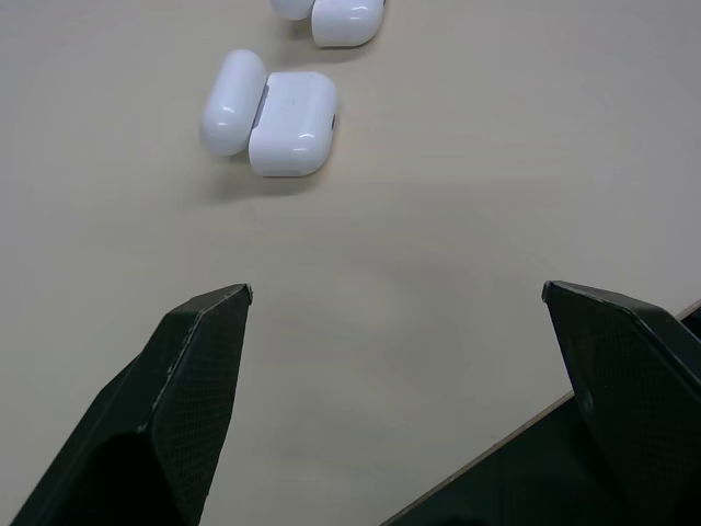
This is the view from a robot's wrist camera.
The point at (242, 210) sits 192 mm from the camera.
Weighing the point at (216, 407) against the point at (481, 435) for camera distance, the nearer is the point at (216, 407).
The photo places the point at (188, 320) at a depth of 71 mm.
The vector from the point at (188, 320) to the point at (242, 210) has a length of 128 mm.
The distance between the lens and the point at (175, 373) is 62 mm.
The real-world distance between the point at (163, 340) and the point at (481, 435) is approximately 107 mm.
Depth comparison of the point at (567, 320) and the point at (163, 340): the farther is the point at (567, 320).
